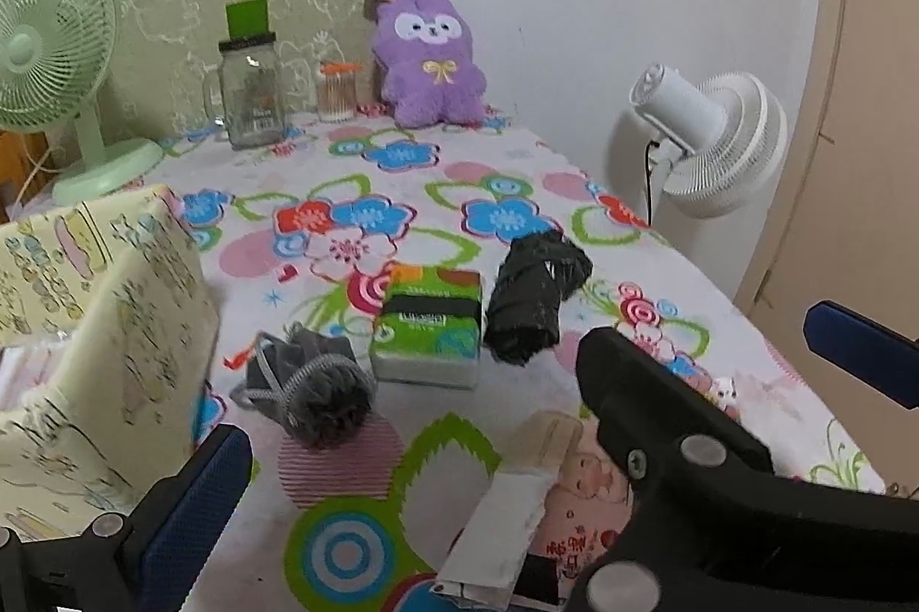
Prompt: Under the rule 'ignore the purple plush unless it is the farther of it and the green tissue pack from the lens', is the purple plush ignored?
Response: no

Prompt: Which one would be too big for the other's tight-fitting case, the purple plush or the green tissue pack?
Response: the purple plush

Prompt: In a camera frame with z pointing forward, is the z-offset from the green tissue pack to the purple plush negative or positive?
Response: positive

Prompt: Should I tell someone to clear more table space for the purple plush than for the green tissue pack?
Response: yes

